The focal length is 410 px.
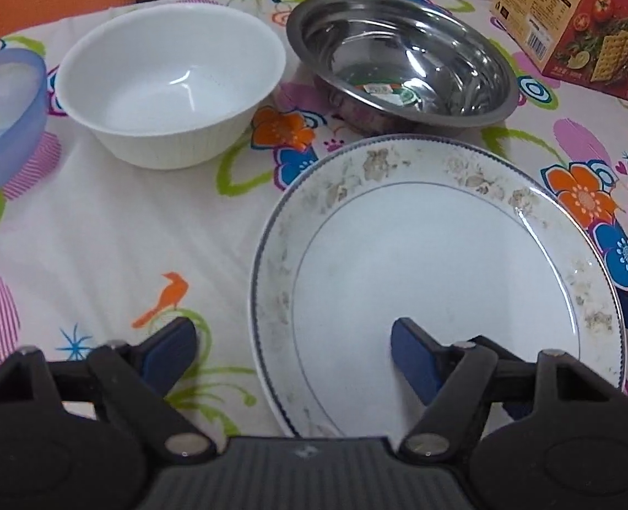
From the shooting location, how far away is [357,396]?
0.516 ft

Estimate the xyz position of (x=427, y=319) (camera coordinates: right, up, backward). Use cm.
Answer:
(5.1, -2.9, -17.8)

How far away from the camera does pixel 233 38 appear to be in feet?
0.666

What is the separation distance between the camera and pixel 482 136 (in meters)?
0.251

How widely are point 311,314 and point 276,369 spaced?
0.037m

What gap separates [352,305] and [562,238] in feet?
0.384

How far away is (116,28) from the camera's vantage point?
0.183 metres

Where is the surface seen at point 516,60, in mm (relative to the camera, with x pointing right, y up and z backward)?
(192, 180, -320)

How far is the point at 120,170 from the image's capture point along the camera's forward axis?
192 mm

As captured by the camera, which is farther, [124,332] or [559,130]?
[559,130]

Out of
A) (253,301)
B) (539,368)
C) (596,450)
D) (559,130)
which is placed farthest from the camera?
(559,130)

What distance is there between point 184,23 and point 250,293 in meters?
0.167

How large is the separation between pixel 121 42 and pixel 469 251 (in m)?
0.221

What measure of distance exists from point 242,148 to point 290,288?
3.53 inches

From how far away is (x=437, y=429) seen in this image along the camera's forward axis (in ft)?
0.221

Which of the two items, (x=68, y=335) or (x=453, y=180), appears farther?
(x=453, y=180)

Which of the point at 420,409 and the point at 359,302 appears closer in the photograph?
the point at 420,409

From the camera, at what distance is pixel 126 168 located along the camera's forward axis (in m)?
0.193

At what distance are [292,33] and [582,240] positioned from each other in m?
0.192

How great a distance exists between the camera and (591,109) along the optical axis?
1.008 feet

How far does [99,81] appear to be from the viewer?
0.612 ft

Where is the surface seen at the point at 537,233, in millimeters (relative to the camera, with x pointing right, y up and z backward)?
(118, 9, -194)

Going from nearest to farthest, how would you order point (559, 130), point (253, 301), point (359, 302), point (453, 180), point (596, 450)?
point (596, 450)
point (253, 301)
point (359, 302)
point (453, 180)
point (559, 130)
